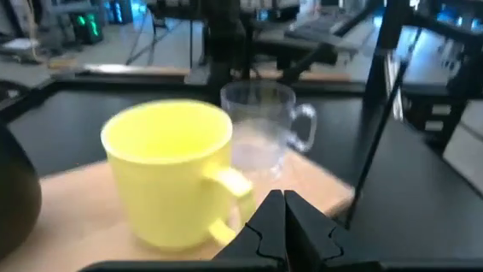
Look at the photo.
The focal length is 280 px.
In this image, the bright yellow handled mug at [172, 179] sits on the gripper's left.
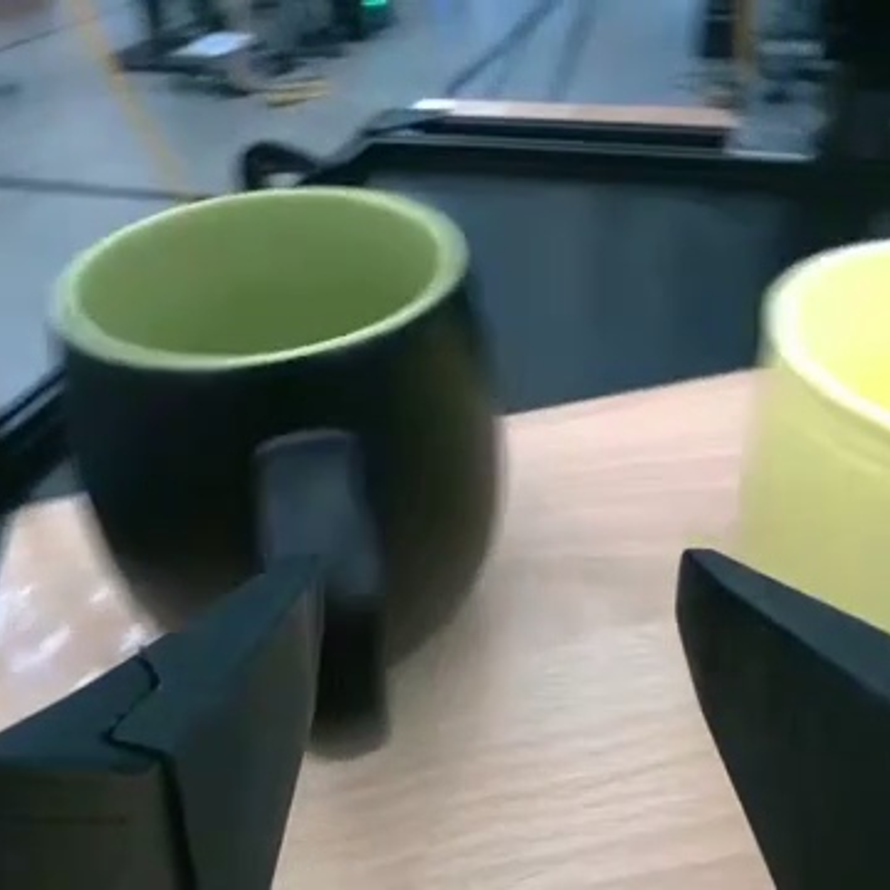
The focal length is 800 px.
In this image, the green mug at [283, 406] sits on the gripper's left.
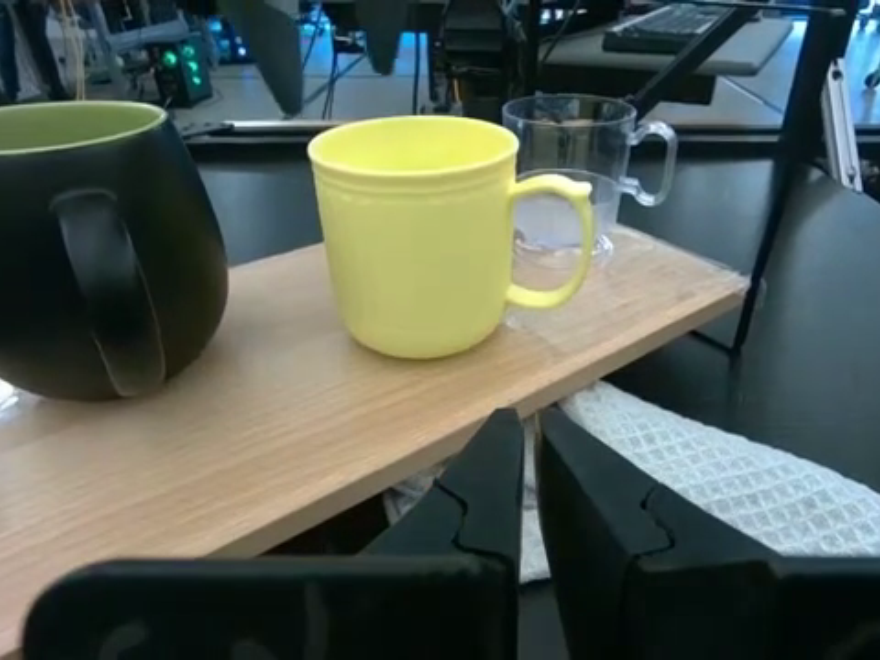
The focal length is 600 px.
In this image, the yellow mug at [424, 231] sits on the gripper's left.
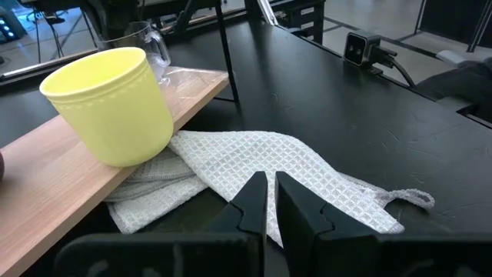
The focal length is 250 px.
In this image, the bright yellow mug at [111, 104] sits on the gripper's left.
